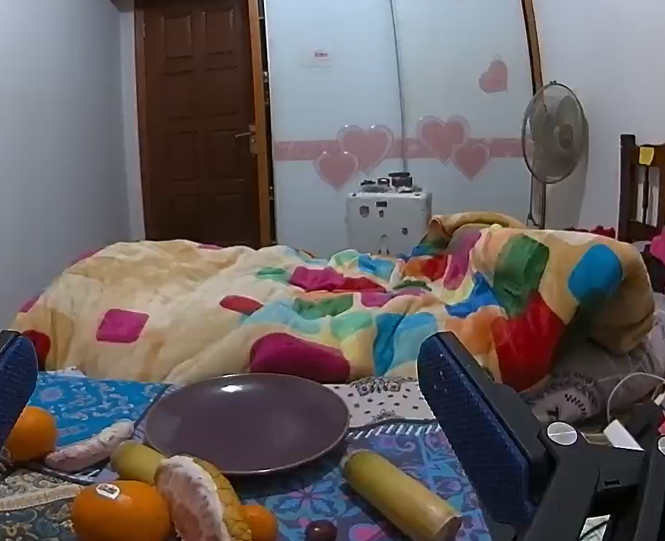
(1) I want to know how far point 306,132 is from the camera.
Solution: 2.23 meters
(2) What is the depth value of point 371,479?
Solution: 0.32 meters
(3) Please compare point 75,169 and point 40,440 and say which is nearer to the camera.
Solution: point 40,440
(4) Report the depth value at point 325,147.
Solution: 2.25 meters
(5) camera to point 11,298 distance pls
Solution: 1.57 meters
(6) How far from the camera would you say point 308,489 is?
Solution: 0.34 meters
